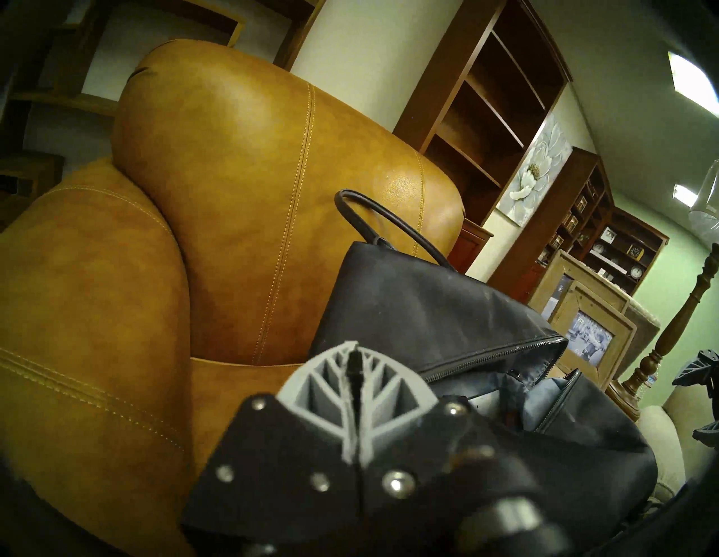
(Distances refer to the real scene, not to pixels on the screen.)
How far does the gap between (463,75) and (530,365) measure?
4.976 ft

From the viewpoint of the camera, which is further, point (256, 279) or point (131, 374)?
point (256, 279)

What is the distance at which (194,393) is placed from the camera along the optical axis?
311mm

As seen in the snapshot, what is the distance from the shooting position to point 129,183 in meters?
0.357

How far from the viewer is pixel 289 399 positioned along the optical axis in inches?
3.27

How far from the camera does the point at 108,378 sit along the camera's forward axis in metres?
0.149

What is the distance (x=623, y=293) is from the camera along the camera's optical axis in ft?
2.934

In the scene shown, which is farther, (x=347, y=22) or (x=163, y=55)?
(x=347, y=22)

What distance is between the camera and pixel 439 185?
2.116 feet

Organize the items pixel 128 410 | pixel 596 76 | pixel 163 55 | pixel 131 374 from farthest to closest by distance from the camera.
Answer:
1. pixel 596 76
2. pixel 163 55
3. pixel 131 374
4. pixel 128 410

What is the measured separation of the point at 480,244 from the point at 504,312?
184.3 cm

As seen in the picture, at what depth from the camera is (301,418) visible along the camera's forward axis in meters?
0.075

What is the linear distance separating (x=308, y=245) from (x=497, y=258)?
3163 millimetres

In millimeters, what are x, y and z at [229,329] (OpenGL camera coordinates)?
(-193, -79, -400)

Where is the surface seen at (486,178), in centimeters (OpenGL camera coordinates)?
(93.3, 70.8, -189.3)

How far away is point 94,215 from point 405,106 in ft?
5.551

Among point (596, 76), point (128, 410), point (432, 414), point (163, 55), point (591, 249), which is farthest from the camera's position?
point (591, 249)

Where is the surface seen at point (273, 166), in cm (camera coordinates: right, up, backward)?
(-12.5, 16.5, -39.4)

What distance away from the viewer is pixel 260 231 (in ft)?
1.294

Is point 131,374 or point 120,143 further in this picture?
point 120,143

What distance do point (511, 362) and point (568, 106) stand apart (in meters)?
3.052

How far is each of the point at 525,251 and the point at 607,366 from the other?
2594 mm

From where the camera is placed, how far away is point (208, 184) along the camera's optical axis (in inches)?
14.16
